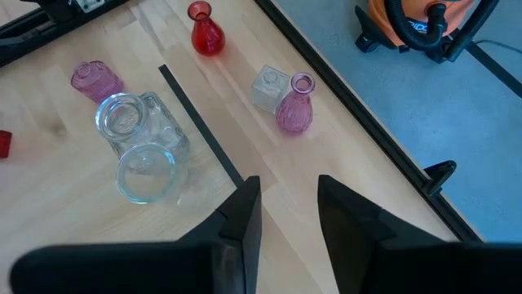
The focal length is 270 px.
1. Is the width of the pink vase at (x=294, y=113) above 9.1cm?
no
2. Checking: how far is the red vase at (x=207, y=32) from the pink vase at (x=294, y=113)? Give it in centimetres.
23.8cm
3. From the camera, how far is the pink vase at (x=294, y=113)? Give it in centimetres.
45.1cm
